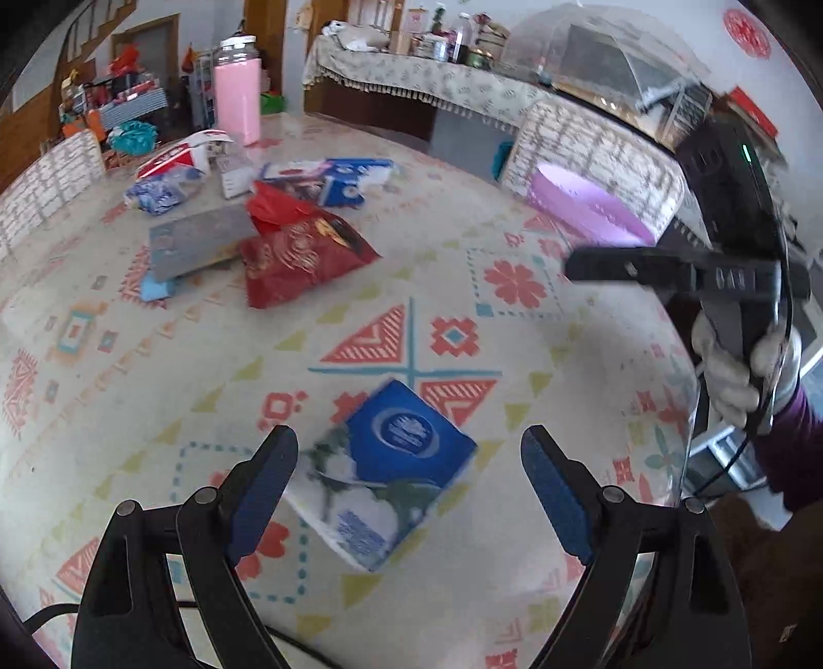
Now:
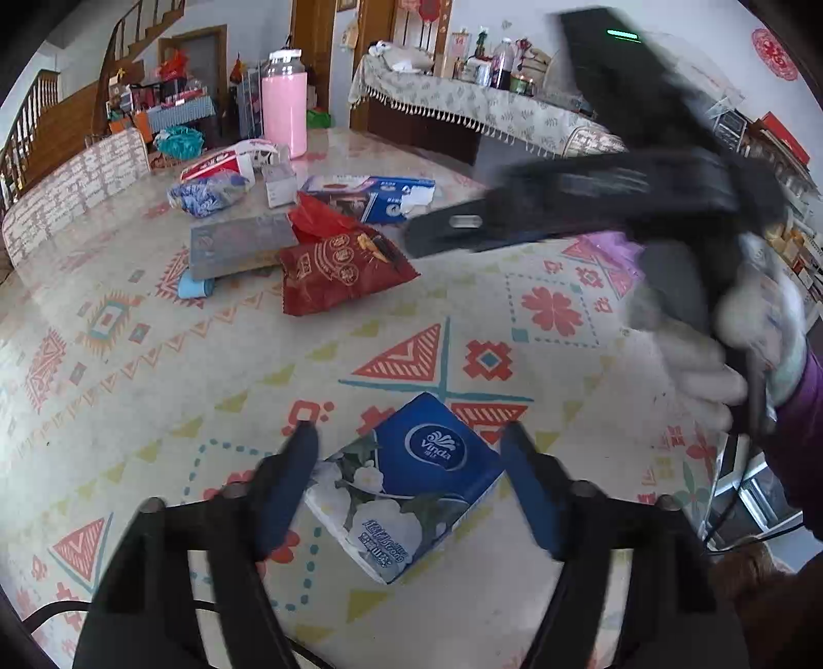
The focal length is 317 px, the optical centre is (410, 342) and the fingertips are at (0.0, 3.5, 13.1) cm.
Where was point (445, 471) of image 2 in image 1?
[416, 458]
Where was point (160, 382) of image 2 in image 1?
[134, 390]
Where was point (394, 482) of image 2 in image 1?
[368, 470]
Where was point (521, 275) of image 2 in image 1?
[482, 250]
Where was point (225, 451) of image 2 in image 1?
[205, 452]
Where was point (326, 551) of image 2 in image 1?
[313, 541]
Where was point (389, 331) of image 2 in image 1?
[354, 315]
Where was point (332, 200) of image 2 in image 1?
[289, 186]
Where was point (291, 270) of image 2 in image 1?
[252, 262]
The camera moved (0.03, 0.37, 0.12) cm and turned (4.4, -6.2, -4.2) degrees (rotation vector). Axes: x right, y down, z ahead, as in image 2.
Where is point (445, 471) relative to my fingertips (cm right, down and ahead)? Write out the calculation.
In image 1: (416, 458)
Lens distortion: too large to triangulate
Depth by eye ≈ 11.8 cm
Right of the camera ≈ 1.4 cm
Down from the camera ≈ 5.1 cm
Offset = (right, down, depth) - fingertips = (1.4, 5.1, 11.8) - (0.0, 3.5, 13.1) = (1.4, 1.6, -1.3) cm
Is that point where the fingertips would close? maybe
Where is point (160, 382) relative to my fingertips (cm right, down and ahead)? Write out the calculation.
In image 1: (134, 390)
Lens distortion: too large to triangulate
Depth by eye ≈ 15.4 cm
Right of the camera ≈ -15.9 cm
Down from the camera ≈ 2.5 cm
Offset = (right, down, depth) - fingertips = (-15.9, 2.5, 15.4) - (0.0, 3.5, 13.1) = (-15.9, -1.0, 2.3) cm
Is that point where the fingertips would close? no
